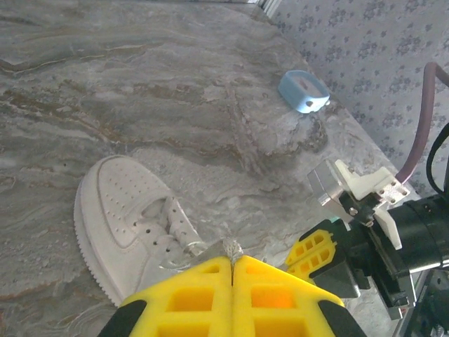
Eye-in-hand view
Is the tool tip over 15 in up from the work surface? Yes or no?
No.
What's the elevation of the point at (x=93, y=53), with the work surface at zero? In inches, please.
Roughly 0.0 in.
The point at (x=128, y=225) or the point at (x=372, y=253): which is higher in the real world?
The point at (x=372, y=253).
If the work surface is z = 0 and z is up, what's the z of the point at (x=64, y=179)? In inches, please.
Roughly 0.0 in.
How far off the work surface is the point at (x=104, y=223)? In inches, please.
Roughly 1.9 in.
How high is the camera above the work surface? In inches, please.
Roughly 12.3 in.
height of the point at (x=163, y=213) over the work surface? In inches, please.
Roughly 2.9 in.
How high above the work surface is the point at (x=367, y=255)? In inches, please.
Roughly 6.0 in.
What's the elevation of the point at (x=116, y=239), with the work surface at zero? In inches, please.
Roughly 2.0 in.
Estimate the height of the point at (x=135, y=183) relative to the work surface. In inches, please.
Roughly 2.4 in.
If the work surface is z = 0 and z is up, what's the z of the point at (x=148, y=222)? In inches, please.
Roughly 2.7 in.
